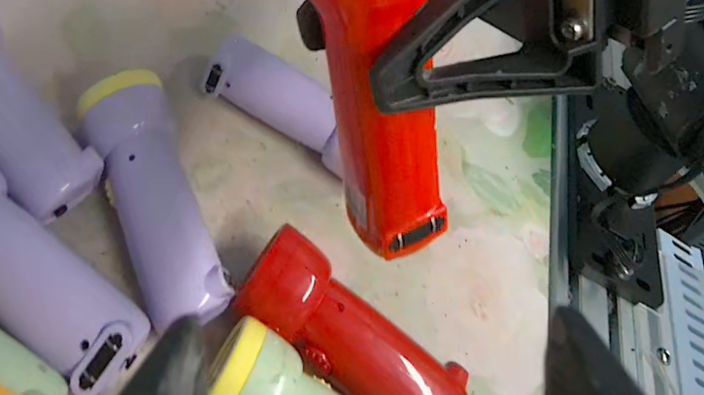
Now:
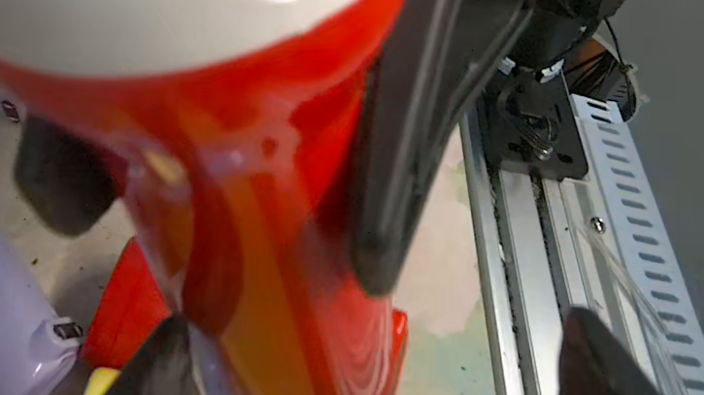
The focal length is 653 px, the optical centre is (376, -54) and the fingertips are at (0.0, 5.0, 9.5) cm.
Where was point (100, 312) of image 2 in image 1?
[252, 277]
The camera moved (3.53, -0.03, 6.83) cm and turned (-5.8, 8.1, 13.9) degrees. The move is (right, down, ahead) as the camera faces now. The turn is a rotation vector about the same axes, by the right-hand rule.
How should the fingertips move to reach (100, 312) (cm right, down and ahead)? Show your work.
Same point in image 1: (252, 277)
Lens distortion: small
Corrected for the turn = (252, 277) rotated by (5.8, -8.1, -13.9) degrees = (237, 236)
Shift in x = 237 - 100 = 137 px
Pixels from centre = 237 - 376 = -139 px
Depth = (focal length * move right - pixels from centre * move ahead) / shift = (653 * 3.53 - (-139) * 6.83) / 137 = (2305.09 - (-949.37)) / 137 = 3254.46 / 137 = 23.8 cm
Right of the camera ~ -10.0 cm
Down from the camera ~ 12.4 cm
Offset = (right, down, depth) - fingertips = (-10.0, 12.4, 23.8) - (0.0, 5.0, 9.5) = (-10.0, 7.4, 14.3) cm
Would closing now pinch that exact spot? no
